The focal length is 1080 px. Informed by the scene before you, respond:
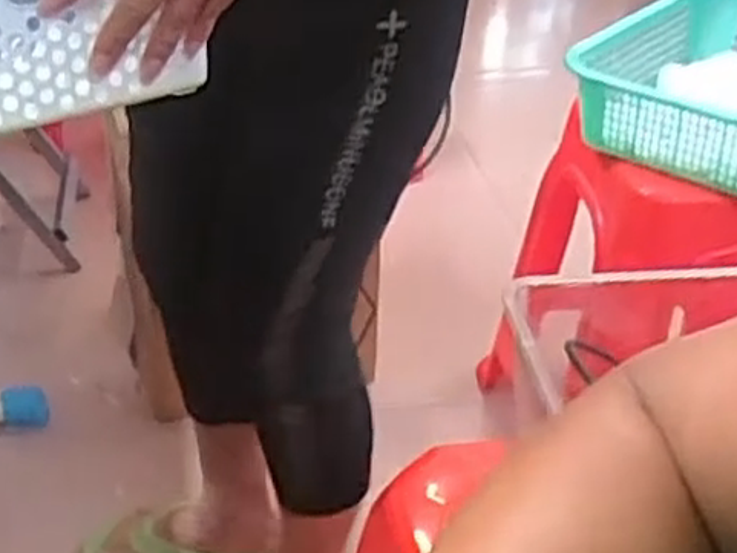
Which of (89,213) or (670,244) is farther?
(89,213)

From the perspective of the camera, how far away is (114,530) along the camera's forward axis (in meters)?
1.269

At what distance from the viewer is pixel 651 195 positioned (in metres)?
1.180

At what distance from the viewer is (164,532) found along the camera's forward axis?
1.248 metres

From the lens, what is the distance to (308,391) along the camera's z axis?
0.985 metres

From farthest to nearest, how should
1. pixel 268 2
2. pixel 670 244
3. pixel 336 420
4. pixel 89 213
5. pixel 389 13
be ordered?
pixel 89 213, pixel 670 244, pixel 336 420, pixel 389 13, pixel 268 2

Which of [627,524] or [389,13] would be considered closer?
[627,524]

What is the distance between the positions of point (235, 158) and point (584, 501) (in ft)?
1.796

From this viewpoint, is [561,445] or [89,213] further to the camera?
[89,213]

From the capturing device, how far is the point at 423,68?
2.857 ft

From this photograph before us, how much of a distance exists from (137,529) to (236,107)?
0.663 m

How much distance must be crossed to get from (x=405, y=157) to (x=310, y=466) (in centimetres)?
31.0

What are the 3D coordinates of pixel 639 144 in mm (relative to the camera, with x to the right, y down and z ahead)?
(291, -142, 1201)

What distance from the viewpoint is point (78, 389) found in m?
1.558

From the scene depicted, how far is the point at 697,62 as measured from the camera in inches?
55.41

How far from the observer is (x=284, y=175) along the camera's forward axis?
0.846m

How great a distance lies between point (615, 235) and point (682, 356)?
0.816 m

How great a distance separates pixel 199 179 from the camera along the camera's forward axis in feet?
2.729

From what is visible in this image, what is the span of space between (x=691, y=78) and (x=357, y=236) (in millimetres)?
673

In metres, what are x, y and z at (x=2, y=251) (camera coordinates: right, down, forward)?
(-0.626, -0.043, 1.799)

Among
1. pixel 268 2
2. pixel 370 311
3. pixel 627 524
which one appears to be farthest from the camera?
pixel 370 311

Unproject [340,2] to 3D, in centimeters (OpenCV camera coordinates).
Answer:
(-2.0, -18.7, 74.3)

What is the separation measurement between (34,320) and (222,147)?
1.054 meters
